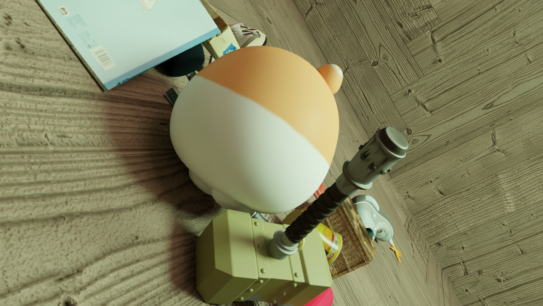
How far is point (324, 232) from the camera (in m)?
0.79
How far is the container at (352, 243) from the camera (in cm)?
97.2
